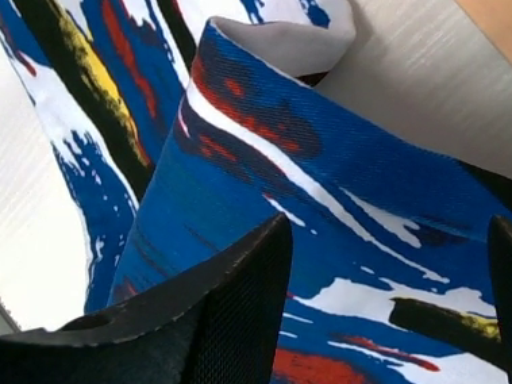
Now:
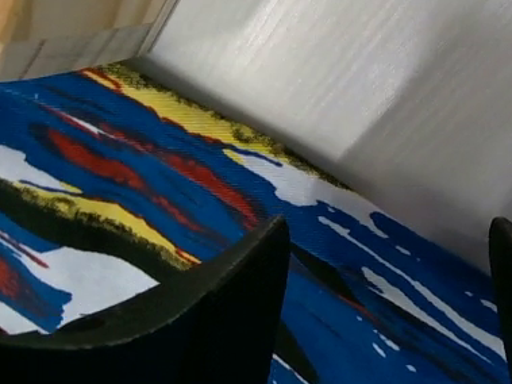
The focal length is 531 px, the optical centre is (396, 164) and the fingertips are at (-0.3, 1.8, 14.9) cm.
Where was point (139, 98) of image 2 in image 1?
out of view
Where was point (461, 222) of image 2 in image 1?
out of view
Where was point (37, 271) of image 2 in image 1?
[418, 376]
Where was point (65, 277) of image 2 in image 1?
[449, 381]
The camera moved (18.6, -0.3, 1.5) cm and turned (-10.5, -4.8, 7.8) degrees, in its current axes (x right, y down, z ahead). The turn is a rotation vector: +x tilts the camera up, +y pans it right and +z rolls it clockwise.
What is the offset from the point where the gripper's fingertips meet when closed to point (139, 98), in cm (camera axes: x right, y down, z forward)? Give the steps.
Match in image 1: out of view, so can't triangulate
Depth by eye ≈ 16.9 cm
Right of the camera = (x − centre x) × depth ÷ focal length = (139 − 396) × 16.9 ÷ 531 = -8.2 cm
Down from the camera = (y − centre y) × depth ÷ focal length = (98 − 164) × 16.9 ÷ 531 = -2.1 cm
Offset = (right, down, depth) − fingertips = (-8.2, -2.1, 16.9) − (-0.3, 1.8, 14.9) = (-7.9, -3.9, 2.0) cm
Would closing now pinch that exact spot? no
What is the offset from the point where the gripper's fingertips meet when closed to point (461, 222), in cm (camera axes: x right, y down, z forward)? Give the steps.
Match in image 1: out of view, so can't triangulate
Depth by eye ≈ 15.2 cm
Right of the camera = (x − centre x) × depth ÷ focal length = (461 − 396) × 15.2 ÷ 531 = 1.9 cm
Down from the camera = (y − centre y) × depth ÷ focal length = (222 − 164) × 15.2 ÷ 531 = 1.7 cm
Offset = (right, down, depth) − fingertips = (1.9, 1.7, 15.2) − (-0.3, 1.8, 14.9) = (2.2, -0.1, 0.3) cm
Would closing now pinch that exact spot? maybe
